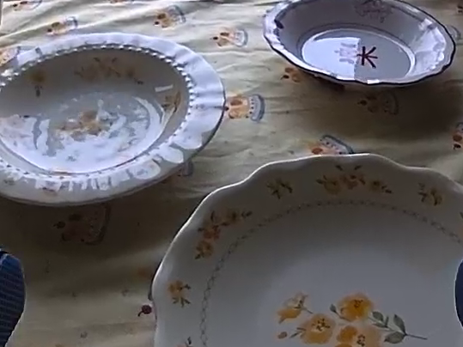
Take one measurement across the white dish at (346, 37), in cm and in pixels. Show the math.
Physical size ≈ 17.6 cm
Edges: (264, 29), (454, 47)
Size in the image = √((454 - 264)² + (47 - 29)²) = 191 px
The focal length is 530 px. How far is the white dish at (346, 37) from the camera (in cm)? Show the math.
Depth = focal length × physical size / size in the image = 530 × 17.6 / 191 = 48.8 cm
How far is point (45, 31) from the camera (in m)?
0.538
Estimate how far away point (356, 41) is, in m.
0.507
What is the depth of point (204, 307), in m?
0.262
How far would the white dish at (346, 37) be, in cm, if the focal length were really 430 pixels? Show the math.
Depth = focal length × physical size / size in the image = 430 × 17.6 / 191 = 39.6 cm
